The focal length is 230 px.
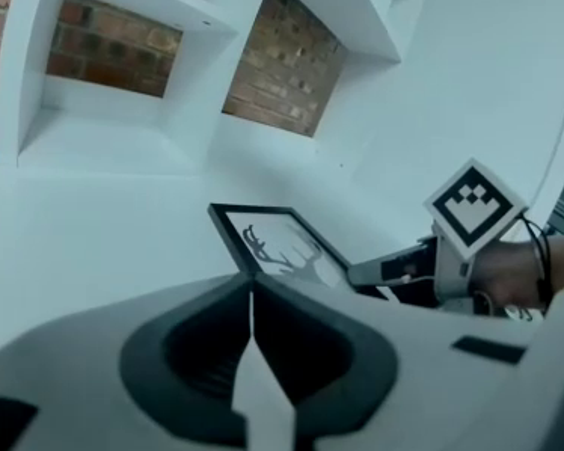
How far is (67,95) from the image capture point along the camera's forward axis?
0.273 meters

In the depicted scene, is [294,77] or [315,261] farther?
[294,77]

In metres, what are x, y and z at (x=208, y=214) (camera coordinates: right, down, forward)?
(-0.093, -0.011, 0.283)

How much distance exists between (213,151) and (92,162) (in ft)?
0.954

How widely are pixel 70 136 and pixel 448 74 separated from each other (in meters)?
1.050

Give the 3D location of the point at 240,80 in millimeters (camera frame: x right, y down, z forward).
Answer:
(-126, -455, 613)

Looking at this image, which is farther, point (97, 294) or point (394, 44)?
point (394, 44)

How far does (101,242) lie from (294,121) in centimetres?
92.5

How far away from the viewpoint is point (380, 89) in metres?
0.745

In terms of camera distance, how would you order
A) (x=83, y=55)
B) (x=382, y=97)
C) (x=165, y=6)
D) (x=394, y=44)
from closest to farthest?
(x=165, y=6) < (x=83, y=55) < (x=394, y=44) < (x=382, y=97)

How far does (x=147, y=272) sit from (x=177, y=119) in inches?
12.69

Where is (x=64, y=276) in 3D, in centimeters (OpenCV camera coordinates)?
(-15.5, 4.8, 12.8)

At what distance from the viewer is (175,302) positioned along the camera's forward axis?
0.255ft

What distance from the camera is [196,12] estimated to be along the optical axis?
0.653 ft

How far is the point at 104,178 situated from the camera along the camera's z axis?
0.751 ft

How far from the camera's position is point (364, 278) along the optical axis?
0.854 ft

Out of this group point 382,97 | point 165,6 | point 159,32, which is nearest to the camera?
point 165,6

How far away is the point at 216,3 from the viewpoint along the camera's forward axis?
0.858 feet

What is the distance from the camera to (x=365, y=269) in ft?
0.843

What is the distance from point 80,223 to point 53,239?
31mm

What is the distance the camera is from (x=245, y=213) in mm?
309

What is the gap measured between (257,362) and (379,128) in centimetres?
86.4
